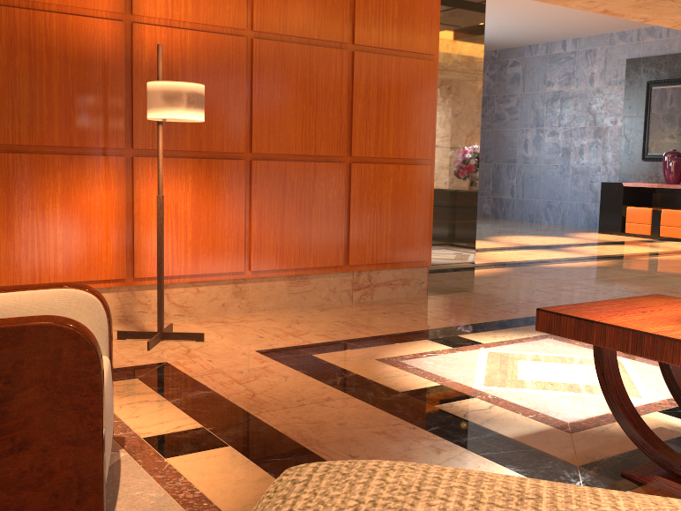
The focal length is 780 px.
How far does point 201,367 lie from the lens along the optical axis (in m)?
3.96

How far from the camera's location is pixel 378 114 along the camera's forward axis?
19.0ft

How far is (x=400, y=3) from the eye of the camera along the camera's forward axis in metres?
5.78

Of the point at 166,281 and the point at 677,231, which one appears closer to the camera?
the point at 166,281

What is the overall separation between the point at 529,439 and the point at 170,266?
2825 mm

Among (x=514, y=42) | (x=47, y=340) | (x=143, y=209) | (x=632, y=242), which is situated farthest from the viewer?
(x=514, y=42)

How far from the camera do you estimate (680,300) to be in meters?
3.03

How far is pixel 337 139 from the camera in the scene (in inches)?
221

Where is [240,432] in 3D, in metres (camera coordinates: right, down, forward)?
(-0.38, 0.68, 3.01)

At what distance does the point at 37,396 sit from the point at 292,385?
169 centimetres

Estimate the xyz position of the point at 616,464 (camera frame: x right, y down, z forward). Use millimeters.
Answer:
(977, 741, 2736)

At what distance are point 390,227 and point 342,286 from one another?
23.1 inches

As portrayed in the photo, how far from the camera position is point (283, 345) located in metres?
4.46

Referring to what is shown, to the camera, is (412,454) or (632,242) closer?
(412,454)

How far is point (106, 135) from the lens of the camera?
4.74 m

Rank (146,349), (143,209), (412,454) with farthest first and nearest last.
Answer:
1. (143,209)
2. (146,349)
3. (412,454)

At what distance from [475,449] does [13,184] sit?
3.06 meters

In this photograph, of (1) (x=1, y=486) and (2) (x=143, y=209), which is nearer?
(1) (x=1, y=486)

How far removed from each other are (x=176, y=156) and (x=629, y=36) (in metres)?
10.7

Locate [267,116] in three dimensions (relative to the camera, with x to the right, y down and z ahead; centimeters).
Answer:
(-49, -94, 530)

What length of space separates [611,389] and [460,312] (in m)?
2.86

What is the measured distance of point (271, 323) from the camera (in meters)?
5.07

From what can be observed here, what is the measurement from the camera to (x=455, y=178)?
630 cm
